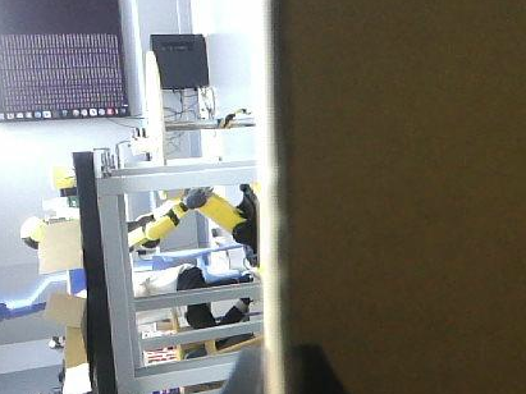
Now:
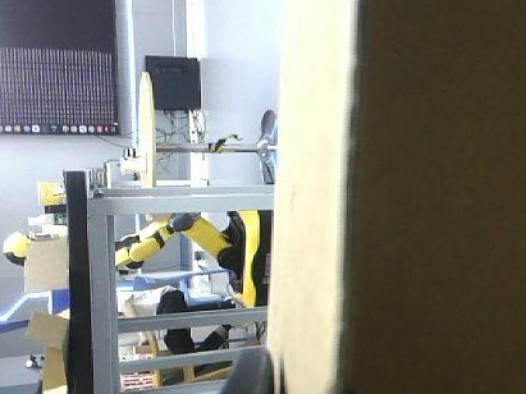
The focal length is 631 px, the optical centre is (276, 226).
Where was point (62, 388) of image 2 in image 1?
[83, 365]
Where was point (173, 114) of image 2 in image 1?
[182, 92]
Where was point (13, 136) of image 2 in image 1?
[25, 122]
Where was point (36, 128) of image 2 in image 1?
[47, 114]
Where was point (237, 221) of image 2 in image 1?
[250, 196]
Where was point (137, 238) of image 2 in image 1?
[152, 217]
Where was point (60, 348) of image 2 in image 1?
[79, 327]
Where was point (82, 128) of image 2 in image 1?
[92, 111]
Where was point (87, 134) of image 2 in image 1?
[98, 117]
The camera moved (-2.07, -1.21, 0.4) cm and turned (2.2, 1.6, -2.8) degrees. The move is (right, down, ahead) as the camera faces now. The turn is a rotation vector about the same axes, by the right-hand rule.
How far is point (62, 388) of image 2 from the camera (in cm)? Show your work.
In image 1: (83, 365)
Lens distortion: small
With the camera's turn undone = (83, 365) rotated by (-2.2, -1.6, 2.8) degrees = (54, 382)
Disparity in x = 54 - 62 = -8 px, too small to triangulate
Depth ~ 173.3 cm
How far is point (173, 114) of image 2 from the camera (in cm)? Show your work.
In image 1: (182, 92)
Lens distortion: small
With the camera's turn undone = (182, 92) rotated by (-2.2, -1.6, 2.8) degrees = (171, 112)
Disparity in x = 171 - 173 = -2 px, too small to triangulate
Depth ~ 533.0 cm
